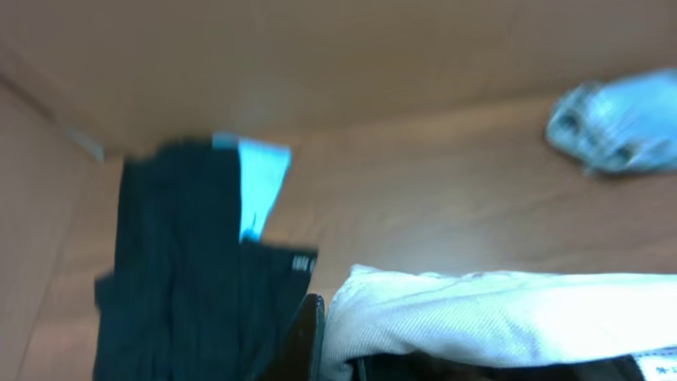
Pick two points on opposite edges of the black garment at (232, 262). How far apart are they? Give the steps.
Real span ≈ 35.1 cm
Edge pixels: (116, 261), (297, 263)
Apparent span = √((297 − 116)² + (263 − 261)²) = 181 px
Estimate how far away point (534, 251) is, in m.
0.611
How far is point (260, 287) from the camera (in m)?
0.598
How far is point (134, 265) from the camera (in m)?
0.635
